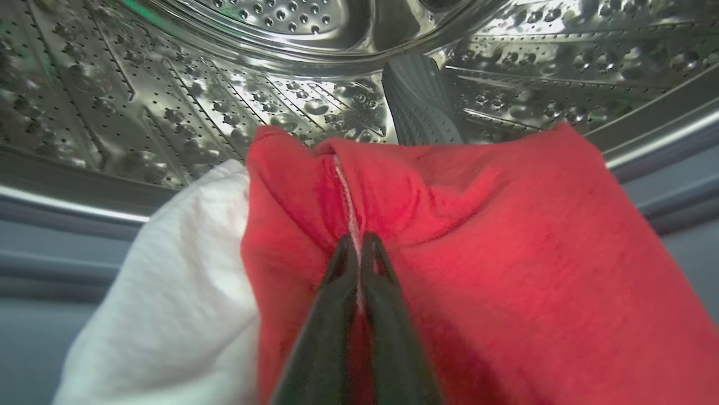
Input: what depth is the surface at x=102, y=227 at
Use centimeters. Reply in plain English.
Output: Seen from the camera, the surface at x=102, y=227 lies at a depth of 12.5 centimetres.
